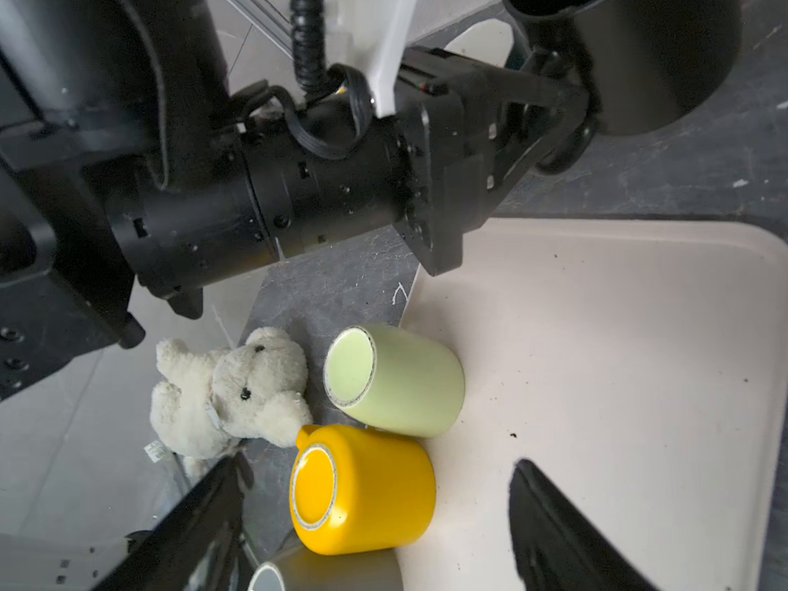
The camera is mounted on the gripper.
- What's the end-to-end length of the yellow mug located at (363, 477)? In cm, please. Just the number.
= 11.6
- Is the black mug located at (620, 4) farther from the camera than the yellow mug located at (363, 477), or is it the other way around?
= yellow mug
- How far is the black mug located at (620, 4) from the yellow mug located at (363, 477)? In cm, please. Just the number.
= 28.1
